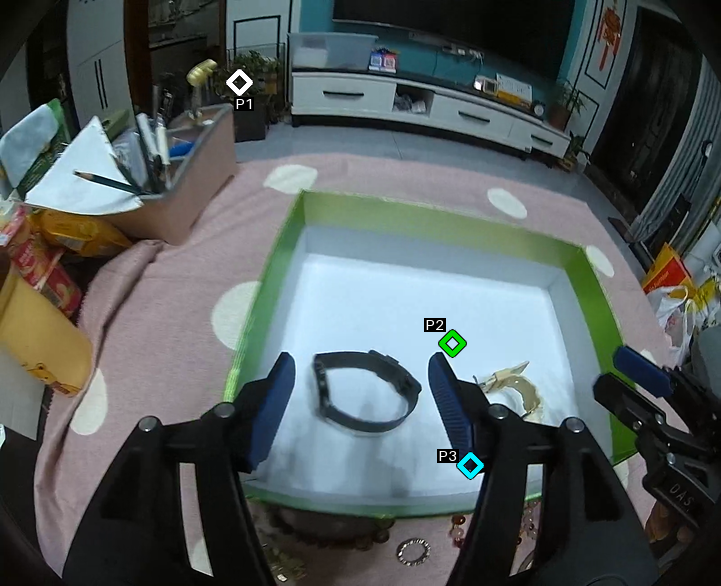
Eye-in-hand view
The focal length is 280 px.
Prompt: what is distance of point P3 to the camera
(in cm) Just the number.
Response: 6.2

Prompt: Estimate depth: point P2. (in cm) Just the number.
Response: 21.6

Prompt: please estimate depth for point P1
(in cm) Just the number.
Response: 122.5

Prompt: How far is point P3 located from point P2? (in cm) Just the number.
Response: 16.1

